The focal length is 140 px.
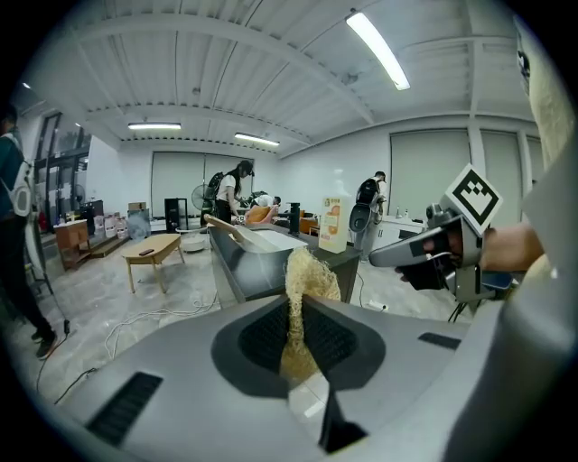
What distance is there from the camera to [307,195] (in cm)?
410.1

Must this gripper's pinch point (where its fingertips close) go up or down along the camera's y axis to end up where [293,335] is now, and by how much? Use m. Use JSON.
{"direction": "down", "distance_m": 0.037}

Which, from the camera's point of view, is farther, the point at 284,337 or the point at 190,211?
the point at 190,211

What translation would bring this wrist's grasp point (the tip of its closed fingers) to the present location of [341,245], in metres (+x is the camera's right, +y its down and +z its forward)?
(0.178, 0.007, 0.375)

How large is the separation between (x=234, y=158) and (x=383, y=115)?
4.619 metres

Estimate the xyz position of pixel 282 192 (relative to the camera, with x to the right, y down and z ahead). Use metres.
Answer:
(-0.357, -1.446, 5.211)

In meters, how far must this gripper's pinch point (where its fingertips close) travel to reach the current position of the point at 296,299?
0.009

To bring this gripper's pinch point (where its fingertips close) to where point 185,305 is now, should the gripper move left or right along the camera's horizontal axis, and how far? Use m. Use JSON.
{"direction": "left", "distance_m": 1.026}

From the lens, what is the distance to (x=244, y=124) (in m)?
2.562

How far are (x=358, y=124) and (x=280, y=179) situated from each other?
3.468m

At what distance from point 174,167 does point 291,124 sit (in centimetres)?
380.2

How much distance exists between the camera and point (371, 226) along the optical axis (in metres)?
2.192

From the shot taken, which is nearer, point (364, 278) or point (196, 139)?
point (364, 278)

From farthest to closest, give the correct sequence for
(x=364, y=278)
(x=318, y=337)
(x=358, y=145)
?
(x=358, y=145) → (x=364, y=278) → (x=318, y=337)

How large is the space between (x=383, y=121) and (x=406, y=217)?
6.240 ft

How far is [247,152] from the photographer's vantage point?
4544 mm

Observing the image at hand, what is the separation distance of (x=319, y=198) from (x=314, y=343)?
3.855 m

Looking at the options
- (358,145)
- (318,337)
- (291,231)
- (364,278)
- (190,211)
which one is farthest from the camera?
(190,211)

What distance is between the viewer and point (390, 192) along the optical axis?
232.8cm

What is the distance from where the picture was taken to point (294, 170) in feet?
14.734

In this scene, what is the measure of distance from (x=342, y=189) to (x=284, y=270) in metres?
3.265

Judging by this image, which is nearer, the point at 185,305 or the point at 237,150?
the point at 185,305

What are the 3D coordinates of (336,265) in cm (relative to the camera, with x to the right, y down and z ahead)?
(13.7, 11.1, 39.8)

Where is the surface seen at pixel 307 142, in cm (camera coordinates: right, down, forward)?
(46.9, -255.3, 356.3)

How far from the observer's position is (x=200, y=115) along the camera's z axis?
2.016m

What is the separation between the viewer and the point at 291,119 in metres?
2.712

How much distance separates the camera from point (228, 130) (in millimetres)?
3153
